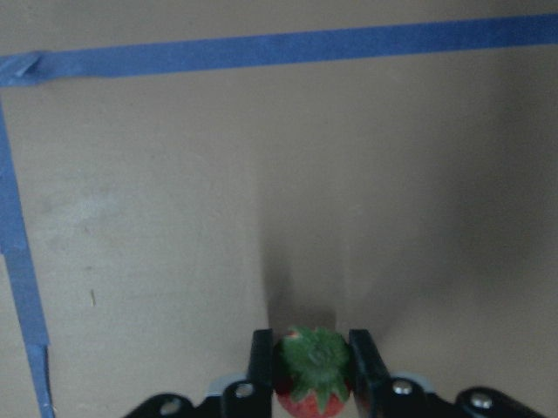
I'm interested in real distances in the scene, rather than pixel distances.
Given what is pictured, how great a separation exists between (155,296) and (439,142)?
12.2 centimetres

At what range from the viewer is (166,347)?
16.1cm

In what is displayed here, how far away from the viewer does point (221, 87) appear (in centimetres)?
14.1

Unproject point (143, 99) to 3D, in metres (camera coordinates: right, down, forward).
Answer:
(-0.048, -0.039, 0.141)

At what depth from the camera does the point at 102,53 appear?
0.451 ft

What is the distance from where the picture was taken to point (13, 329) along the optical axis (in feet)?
0.517

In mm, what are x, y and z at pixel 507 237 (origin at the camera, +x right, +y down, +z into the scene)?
(88, 10, 157)

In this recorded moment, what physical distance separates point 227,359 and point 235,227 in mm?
55

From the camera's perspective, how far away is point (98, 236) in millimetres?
151

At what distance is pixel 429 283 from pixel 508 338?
0.043m

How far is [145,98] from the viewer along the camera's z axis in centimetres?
14.1

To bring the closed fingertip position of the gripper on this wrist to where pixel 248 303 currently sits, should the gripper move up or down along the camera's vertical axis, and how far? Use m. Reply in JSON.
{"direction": "up", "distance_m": 0.021}

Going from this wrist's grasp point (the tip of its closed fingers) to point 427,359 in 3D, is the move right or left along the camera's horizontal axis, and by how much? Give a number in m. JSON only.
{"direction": "right", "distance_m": 0.049}

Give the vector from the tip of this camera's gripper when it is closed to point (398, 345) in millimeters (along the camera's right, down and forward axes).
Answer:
(36, -3, 4)

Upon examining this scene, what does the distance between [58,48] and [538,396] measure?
0.233m

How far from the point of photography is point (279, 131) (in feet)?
0.476

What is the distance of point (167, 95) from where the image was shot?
14.1 centimetres

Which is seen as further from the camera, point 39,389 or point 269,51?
point 39,389

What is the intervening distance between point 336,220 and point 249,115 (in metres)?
0.050

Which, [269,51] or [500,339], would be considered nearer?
[269,51]

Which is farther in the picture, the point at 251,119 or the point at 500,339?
the point at 500,339

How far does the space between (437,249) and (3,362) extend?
0.178m

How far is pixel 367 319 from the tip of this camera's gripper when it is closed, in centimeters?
2.7

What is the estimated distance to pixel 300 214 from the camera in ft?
0.498

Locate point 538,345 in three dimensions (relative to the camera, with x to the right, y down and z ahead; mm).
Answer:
(107, 56, 167)
